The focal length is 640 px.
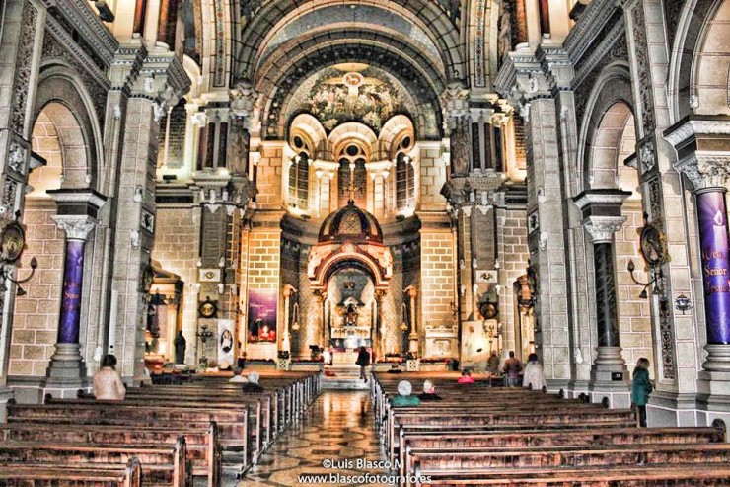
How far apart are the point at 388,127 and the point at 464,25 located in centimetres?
1038

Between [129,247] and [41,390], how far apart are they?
3185 millimetres

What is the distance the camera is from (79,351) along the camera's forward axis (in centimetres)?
1193

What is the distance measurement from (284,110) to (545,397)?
71.3 feet

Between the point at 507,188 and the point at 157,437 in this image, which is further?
the point at 507,188

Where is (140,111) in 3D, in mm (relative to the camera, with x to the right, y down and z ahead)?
(-4733, -2788, 13516)

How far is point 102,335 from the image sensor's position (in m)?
12.5

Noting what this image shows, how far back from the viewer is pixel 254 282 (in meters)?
27.5

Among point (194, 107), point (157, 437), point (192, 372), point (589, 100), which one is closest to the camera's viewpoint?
point (157, 437)

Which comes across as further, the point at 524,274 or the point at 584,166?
the point at 524,274

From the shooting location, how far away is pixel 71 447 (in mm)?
5285

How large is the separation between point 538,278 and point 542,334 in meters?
1.14

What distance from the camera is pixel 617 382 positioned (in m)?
11.4

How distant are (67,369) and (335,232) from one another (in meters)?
16.1

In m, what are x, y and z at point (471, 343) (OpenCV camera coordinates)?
(3.55, 3.34, 21.45)

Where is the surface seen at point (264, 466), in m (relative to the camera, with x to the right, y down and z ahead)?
(-1.33, 2.96, 8.50)

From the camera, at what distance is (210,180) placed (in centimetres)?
2227

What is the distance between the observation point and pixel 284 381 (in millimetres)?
14805

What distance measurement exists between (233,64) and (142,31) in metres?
9.99

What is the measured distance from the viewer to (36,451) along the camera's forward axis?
5.27 meters

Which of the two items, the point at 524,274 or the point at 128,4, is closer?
the point at 128,4

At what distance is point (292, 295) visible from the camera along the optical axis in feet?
98.6

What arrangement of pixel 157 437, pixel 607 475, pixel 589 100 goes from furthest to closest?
pixel 589 100
pixel 157 437
pixel 607 475
